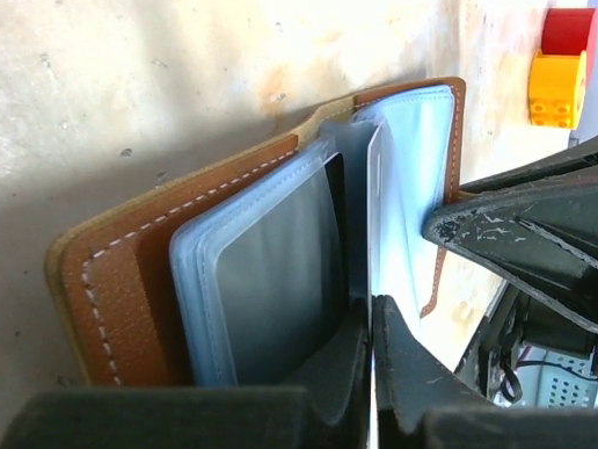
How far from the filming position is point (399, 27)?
0.532 feet

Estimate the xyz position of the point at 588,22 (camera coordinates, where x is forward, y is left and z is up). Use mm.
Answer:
(324, -200, 141)

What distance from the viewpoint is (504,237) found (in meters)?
0.18

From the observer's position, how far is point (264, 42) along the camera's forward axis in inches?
4.45

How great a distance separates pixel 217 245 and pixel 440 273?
180 millimetres

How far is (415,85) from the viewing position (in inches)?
6.44

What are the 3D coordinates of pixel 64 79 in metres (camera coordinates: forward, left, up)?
(0.080, 0.034, 0.021)

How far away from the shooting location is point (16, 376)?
82 mm

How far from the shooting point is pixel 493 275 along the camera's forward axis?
1.132ft

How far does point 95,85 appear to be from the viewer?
84 mm

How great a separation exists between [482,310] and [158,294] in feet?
1.00

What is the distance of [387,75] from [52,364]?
0.408 ft

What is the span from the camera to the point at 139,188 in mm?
94

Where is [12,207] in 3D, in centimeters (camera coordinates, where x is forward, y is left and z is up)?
(7.8, 4.0, 0.2)

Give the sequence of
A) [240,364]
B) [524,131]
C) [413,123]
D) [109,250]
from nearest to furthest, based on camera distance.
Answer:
[109,250] < [240,364] < [413,123] < [524,131]

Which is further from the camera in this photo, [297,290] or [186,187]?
[297,290]

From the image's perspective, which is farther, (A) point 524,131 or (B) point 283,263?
(A) point 524,131

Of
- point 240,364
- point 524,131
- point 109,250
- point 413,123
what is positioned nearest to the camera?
point 109,250

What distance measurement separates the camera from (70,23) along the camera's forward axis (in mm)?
80

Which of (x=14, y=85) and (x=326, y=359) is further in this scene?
(x=326, y=359)

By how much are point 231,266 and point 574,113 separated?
33.0 centimetres

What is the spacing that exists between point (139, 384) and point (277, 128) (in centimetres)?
6.8

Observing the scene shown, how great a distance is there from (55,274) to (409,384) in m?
0.05
